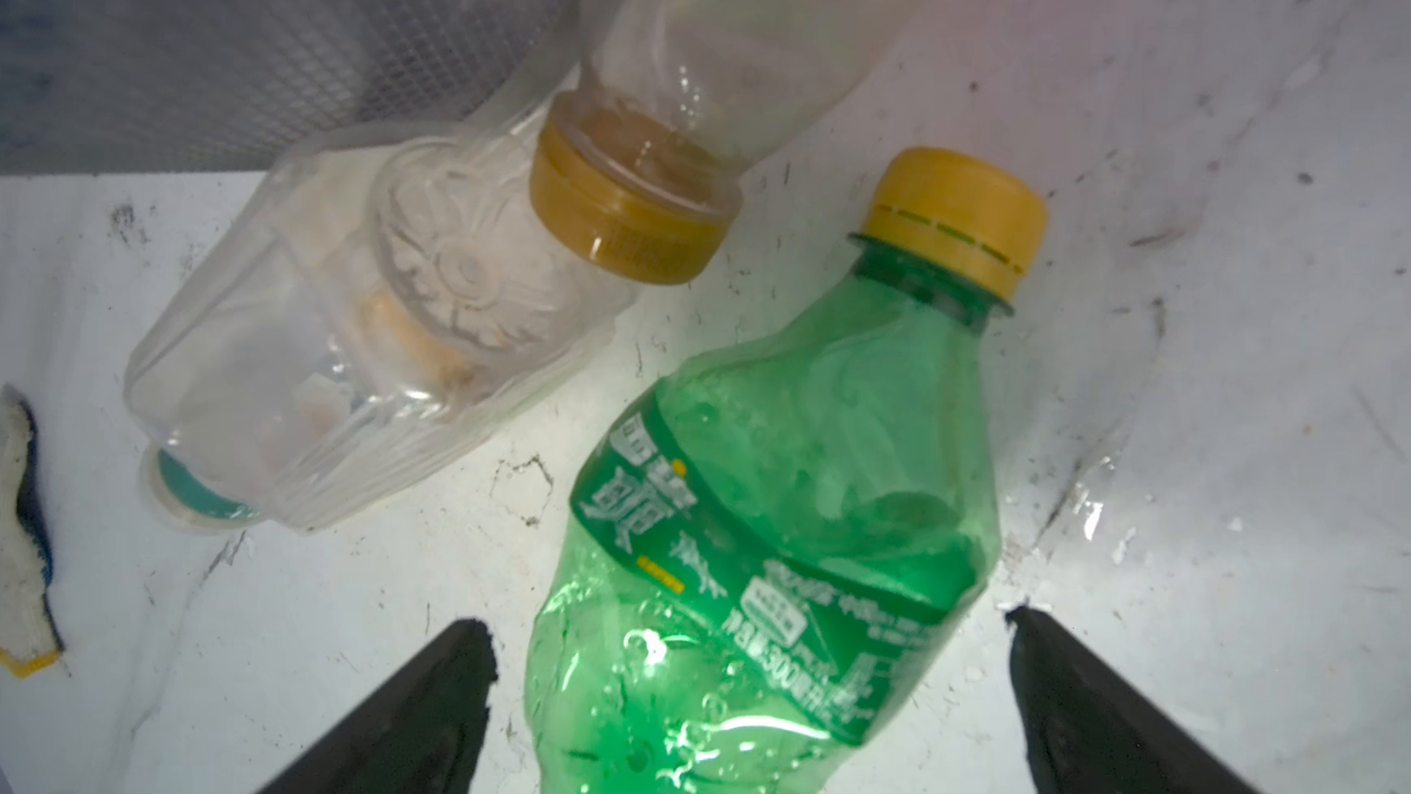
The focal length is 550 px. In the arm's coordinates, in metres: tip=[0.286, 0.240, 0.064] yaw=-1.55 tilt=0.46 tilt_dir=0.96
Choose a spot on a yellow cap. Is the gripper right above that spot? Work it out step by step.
Yellow cap: at (626, 228)
Spot straight below the gripper: (740, 637)
Gap right in the image ≈ -0.026 m
Gap up in the image ≈ 0.066 m
Image right, in the arm's axes = (cos(yaw), sin(yaw)) = (cos(-1.55), sin(-1.55)) = (0.021, -1.000)
Image up, in the arm's axes = (-sin(yaw), cos(yaw)) = (1.000, 0.021)
Move = gap right × image right + gap up × image up = -0.026 × (0.021, -1.000) + 0.066 × (1.000, 0.021) = (0.065, 0.027) m
Goal = tip + move = (0.286, 0.240) + (0.065, 0.027) = (0.351, 0.267) m
Distance to move = √(0.065² + 0.027²) = 0.070 m
Lined up (within 0.02 m)? 0.070 ≥ 0.02, so no
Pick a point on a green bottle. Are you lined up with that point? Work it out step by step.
Green bottle: at (782, 542)
Spot straight below the gripper: (740, 637)
Gap right in the image ≈ 0.008 m
Gap up in the image ≈ 0.021 m
Image right, in the arm's axes = (cos(yaw), sin(yaw)) = (cos(-1.55), sin(-1.55)) = (0.021, -1.000)
Image up, in the arm's axes = (-sin(yaw), cos(yaw)) = (1.000, 0.021)
Move = gap right × image right + gap up × image up = 0.008 × (0.021, -1.000) + 0.021 × (1.000, 0.021) = (0.021, -0.008) m
Goal = tip + move = (0.286, 0.240) + (0.021, -0.008) = (0.307, 0.232) m
Distance to move = √(0.021² + (-0.008)²) = 0.022 m
Lined up (within 0.02 m)? 0.022 ≥ 0.02, so no
